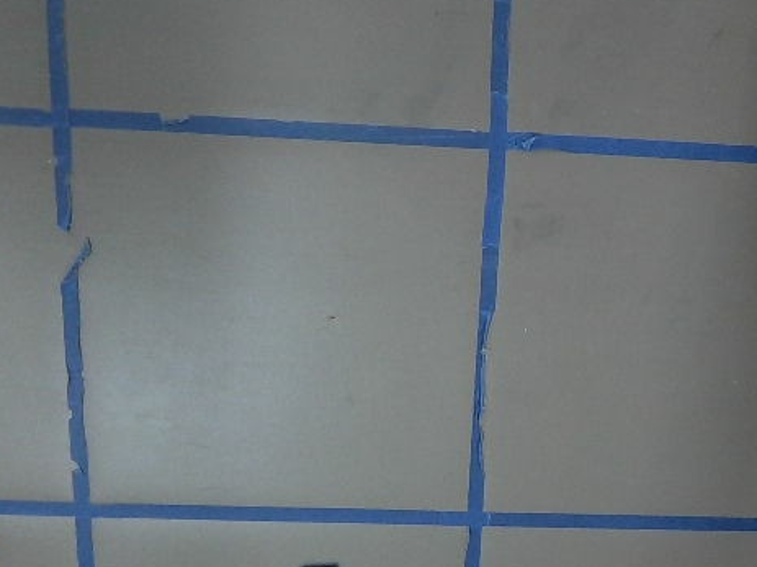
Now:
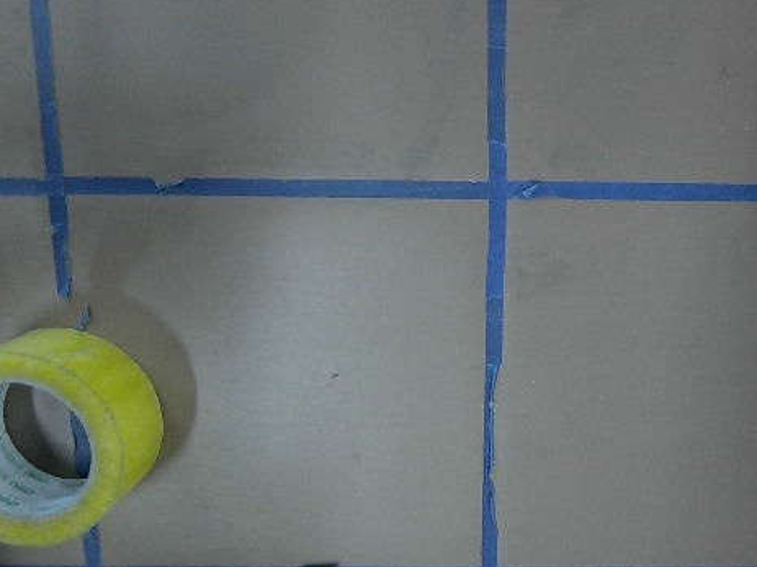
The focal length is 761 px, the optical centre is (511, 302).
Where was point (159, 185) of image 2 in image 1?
[164, 121]
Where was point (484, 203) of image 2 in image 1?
[484, 153]
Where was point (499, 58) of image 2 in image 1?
[504, 11]
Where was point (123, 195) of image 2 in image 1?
[128, 130]
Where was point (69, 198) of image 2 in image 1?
[73, 130]
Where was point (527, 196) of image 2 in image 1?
[526, 148]
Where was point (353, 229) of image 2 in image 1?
[356, 173]
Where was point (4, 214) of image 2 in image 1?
[7, 145]
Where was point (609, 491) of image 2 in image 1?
[593, 439]
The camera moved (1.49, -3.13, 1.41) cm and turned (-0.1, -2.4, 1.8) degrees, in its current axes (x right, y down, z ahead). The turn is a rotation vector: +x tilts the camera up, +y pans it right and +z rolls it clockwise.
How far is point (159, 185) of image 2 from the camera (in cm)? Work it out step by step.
In image 1: (164, 121)
Lens distortion: small
With the camera's turn undone = (164, 121) rotated by (0.1, 2.4, -1.8) degrees = (196, 133)
Parallax in y = 133 − 185 = -52 px
Pixels from centre = 133 − 302 = -169 px
Depth = (focal length × move down − pixels from centre × move ahead) ÷ parallax = (761 × (-3.13) − (-169) × 1.41) ÷ (-52) = (-2381.93 − (-238.29)) ÷ (-52) = -2143.64 ÷ (-52) = 41.2 cm
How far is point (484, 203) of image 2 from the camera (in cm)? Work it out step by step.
In image 1: (484, 153)
Lens distortion: small
With the camera's turn undone = (484, 153) rotated by (0.1, 2.4, -1.8) degrees = (511, 152)
Parallax in y = 152 − 203 = -51 px
Pixels from centre = 152 − 302 = -150 px
Depth = (focal length × move down − pixels from centre × move ahead) ÷ parallax = (761 × (-3.13) − (-150) × 1.41) ÷ (-51) = (-2381.93 − (-211.5)) ÷ (-51) = -2170.43 ÷ (-51) = 42.6 cm
